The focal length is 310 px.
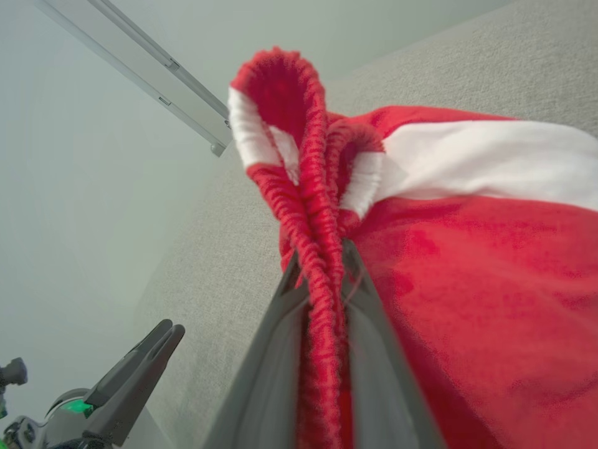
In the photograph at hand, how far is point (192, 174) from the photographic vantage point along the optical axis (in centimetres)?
84.1

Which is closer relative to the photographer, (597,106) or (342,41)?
(597,106)

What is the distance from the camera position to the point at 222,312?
0.995 feet

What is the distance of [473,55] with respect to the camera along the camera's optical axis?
23.7 cm

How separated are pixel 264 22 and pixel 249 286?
62.1 centimetres

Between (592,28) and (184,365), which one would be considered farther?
(184,365)

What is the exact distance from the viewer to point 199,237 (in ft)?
1.468

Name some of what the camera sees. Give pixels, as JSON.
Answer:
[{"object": "waistband", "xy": [313, 187]}]

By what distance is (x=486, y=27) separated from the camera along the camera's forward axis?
0.245 meters

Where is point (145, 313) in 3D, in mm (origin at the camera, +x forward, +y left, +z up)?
(463, 227, -134)

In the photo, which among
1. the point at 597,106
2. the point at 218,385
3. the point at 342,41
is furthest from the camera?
the point at 342,41

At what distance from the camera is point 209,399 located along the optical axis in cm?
26.0

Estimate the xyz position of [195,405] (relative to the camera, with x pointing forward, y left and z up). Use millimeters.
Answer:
(272, 91, -160)

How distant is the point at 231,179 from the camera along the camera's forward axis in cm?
46.9

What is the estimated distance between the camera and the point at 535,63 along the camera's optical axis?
0.624 ft

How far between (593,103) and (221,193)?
425 mm

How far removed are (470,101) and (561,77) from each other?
0.176 ft

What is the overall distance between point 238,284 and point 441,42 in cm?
30.1
